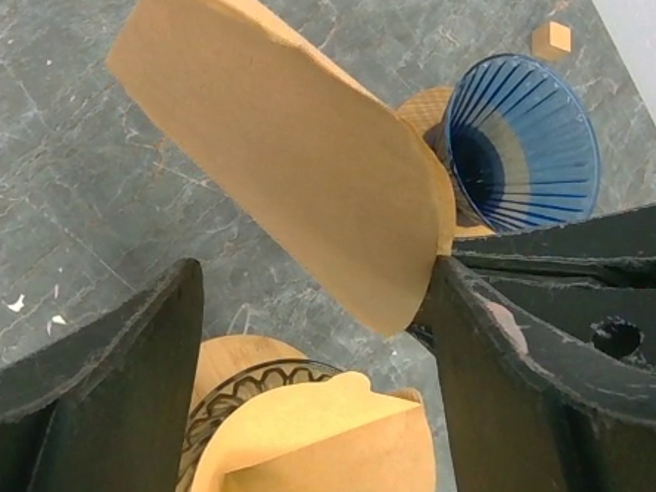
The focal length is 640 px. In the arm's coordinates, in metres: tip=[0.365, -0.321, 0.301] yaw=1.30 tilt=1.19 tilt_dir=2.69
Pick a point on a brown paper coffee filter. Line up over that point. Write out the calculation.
Brown paper coffee filter: at (310, 153)
Going straight down, the gripper lands at: (131, 335)
Offset right in the image ≈ -0.005 m (as if seen from straight overhead; perspective puts the point's pixel right of the landing spot)
Offset up in the image ≈ 0.026 m
Image right, in the arm's axes = (cos(yaw), sin(yaw)) = (cos(1.30), sin(1.30)) = (0.267, 0.964)
Image up, in the arm's axes = (-sin(yaw), cos(yaw)) = (-0.964, 0.267)
Move = offset right × image right + offset up × image up = -0.005 × (0.267, 0.964) + 0.026 × (-0.964, 0.267) = (-0.026, 0.002) m
New position = tip + move = (0.365, -0.321) + (-0.026, 0.002) = (0.339, -0.319) m
Distance to move = √((-0.026)² + 0.002²) = 0.026 m
Lined up already (within 0.02 m)? 0.026 ≥ 0.02, so no
